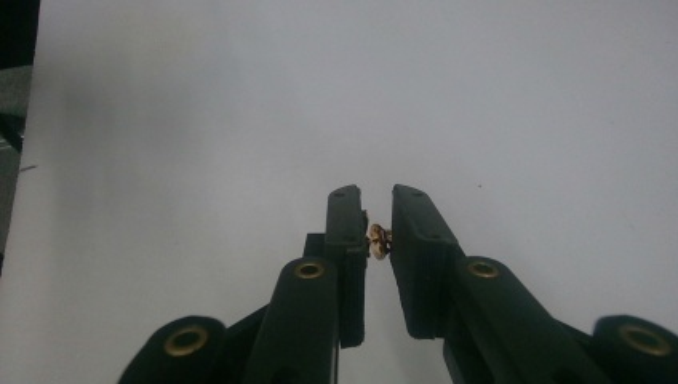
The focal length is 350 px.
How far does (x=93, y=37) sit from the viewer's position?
0.824ft

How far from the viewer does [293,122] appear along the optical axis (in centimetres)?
21.0

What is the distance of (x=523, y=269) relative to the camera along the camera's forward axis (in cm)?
16.2

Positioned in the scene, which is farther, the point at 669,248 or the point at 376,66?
the point at 376,66

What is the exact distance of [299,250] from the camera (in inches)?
6.48

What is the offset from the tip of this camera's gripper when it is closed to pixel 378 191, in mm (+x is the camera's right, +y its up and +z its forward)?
(12, 7, 72)

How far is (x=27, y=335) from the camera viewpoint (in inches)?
5.58

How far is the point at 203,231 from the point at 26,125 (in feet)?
0.449

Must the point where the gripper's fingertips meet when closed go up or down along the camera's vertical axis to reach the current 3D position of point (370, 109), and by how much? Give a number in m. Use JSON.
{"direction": "up", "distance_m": 0.058}

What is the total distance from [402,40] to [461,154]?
11.1cm

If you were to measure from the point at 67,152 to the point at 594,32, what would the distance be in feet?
1.227

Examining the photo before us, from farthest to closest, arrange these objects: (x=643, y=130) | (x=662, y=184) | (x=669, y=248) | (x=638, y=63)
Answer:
(x=638, y=63)
(x=643, y=130)
(x=662, y=184)
(x=669, y=248)

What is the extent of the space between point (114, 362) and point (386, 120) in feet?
0.587

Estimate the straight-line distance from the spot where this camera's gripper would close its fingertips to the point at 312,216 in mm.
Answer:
67

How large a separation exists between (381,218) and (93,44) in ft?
0.793

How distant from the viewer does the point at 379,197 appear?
0.182m

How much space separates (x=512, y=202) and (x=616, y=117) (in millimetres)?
106

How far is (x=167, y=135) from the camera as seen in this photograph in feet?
0.663

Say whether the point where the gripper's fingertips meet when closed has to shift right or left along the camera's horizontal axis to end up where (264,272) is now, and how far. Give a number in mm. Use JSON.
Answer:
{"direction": "left", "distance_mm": 42}

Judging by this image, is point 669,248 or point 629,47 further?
point 629,47

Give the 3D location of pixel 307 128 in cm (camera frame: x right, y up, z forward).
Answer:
(-1.8, 3.7, 20.7)

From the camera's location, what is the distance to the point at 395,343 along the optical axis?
0.470ft

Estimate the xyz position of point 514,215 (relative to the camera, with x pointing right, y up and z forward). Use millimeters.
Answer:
(90, -12, 178)

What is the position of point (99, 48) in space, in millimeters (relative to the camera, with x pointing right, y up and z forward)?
(-169, 101, 245)

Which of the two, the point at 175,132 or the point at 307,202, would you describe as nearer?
the point at 307,202

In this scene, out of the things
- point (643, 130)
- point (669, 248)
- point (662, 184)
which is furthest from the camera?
point (643, 130)

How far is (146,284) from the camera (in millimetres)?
154
